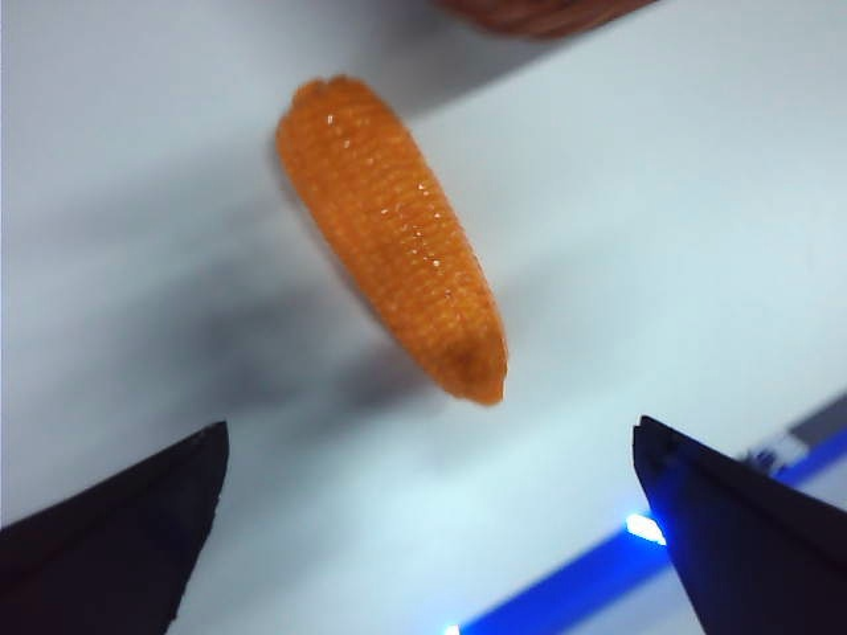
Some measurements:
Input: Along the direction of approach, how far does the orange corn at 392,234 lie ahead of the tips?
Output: 9.6 centimetres
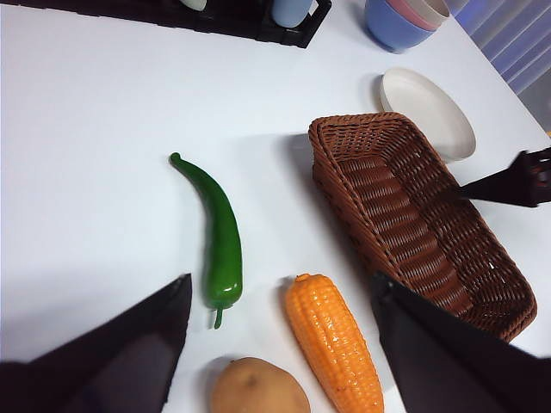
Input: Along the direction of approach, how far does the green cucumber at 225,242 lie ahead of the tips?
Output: 20.1 centimetres
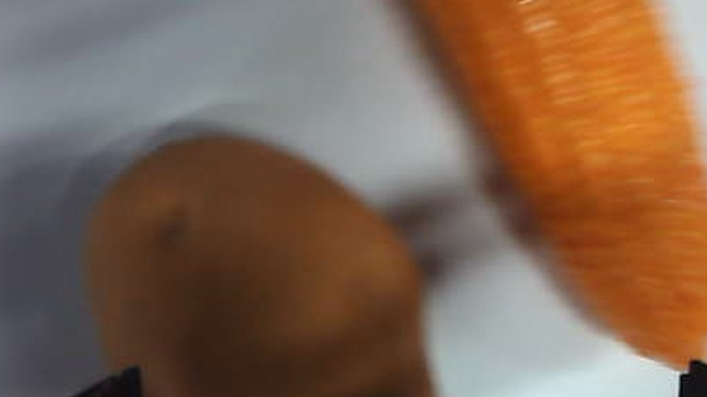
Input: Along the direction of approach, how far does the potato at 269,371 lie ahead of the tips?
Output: 1.9 centimetres
